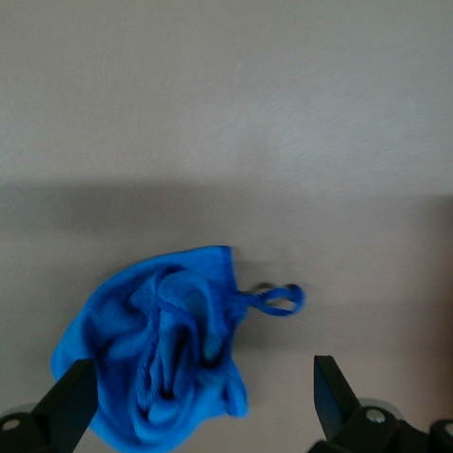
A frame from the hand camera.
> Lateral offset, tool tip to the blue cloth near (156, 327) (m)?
left by 0.027 m
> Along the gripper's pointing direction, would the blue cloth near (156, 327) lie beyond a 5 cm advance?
no
